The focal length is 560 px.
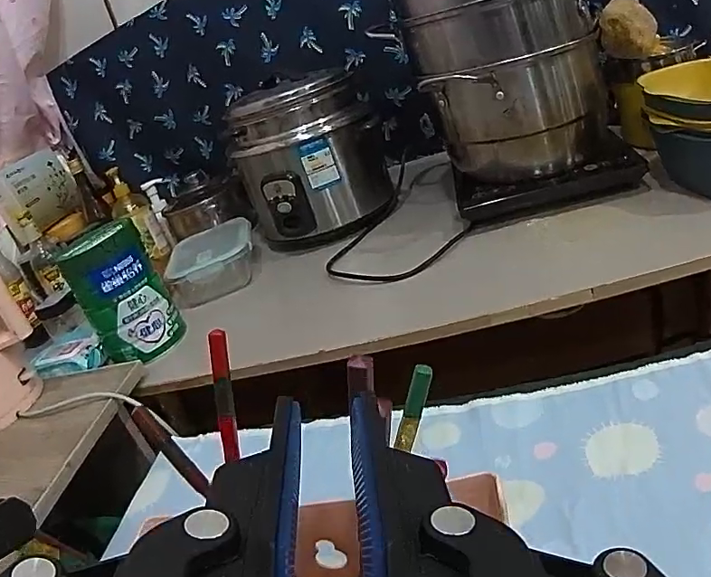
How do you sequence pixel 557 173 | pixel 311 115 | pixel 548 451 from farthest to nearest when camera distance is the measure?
1. pixel 311 115
2. pixel 557 173
3. pixel 548 451

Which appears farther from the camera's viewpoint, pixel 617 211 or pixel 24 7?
pixel 24 7

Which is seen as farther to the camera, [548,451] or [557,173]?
[557,173]

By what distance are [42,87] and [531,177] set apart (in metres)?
1.066

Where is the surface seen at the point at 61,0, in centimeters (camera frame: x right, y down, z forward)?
(-70.7, -70.4, 110.0)

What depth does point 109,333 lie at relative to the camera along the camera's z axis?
72.0cm

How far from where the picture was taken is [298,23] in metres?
1.000

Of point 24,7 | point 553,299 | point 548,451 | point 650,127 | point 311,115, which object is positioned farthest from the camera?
point 24,7

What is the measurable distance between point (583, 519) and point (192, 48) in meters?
1.079

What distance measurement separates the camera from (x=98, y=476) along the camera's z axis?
751 mm

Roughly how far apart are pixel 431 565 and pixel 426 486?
19 millimetres

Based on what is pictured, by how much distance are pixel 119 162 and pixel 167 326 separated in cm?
63.6

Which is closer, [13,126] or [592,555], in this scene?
[592,555]

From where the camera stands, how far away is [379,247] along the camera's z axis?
83.5 centimetres

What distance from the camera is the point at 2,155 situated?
1.002 m

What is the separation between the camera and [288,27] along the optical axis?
3.302ft

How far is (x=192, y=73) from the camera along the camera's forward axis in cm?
107.8

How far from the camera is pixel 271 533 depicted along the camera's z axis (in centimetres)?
7.9

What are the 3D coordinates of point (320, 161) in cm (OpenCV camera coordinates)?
(-5.2, -19.5, 84.5)

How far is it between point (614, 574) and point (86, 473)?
856 mm

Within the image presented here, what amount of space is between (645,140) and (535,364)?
1.400ft

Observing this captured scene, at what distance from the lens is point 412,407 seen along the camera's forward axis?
0.717 ft

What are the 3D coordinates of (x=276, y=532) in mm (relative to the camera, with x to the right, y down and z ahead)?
(-12, 38, 80)
